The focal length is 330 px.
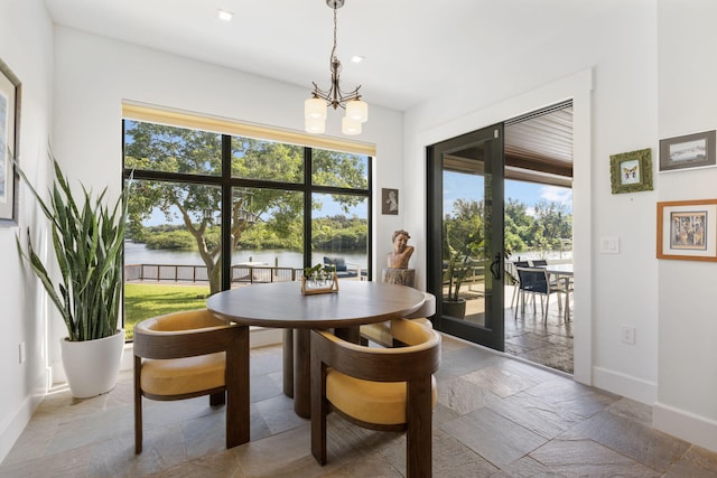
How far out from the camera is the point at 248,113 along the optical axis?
11.2ft

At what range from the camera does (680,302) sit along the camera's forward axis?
1.94m

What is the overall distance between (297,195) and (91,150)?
1928 mm

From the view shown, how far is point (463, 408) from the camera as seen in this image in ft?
7.36

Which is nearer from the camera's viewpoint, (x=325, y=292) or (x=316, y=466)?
(x=316, y=466)

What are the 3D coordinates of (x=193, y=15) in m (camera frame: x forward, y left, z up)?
(2.52, 1.28, 1.73)

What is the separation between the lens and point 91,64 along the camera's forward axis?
276 centimetres

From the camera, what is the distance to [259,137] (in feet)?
11.5

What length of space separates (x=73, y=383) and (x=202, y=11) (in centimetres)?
292

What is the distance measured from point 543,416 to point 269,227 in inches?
121

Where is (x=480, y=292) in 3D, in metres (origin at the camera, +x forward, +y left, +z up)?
(3.51, -1.31, -0.58)

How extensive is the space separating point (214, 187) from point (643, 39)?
382cm

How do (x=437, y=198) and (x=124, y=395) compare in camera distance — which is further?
(x=437, y=198)

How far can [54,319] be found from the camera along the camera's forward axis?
265 cm

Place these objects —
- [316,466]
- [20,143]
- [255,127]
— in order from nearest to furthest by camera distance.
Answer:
[316,466]
[20,143]
[255,127]

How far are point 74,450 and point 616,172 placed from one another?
392 centimetres

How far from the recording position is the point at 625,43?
2389 millimetres

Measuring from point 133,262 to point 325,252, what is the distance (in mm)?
2007

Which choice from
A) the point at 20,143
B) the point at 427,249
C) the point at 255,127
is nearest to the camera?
the point at 20,143

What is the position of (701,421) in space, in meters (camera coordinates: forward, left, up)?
(1.84, -1.94, -1.03)

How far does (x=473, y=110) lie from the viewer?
3.49 m

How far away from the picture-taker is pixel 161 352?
162 centimetres
